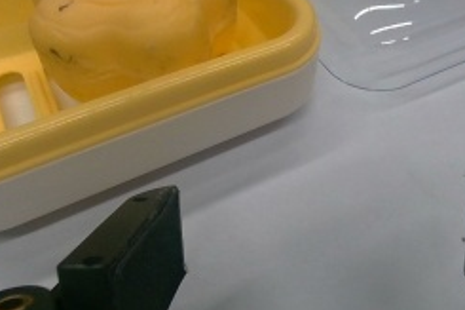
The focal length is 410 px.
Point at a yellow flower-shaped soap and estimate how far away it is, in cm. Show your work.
Pixel: (131, 19)
Endpoints: (31, 31), (232, 31)
Size in the image = 232 - 31 = 201 px
Actual size ≈ 5.9 cm
Distance from the camera = focal length · actual size / size in the image = 410 · 5.9 / 201 = 12.0 cm
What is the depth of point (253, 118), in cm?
13.3
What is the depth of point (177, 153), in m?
0.127
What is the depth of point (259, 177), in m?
0.138
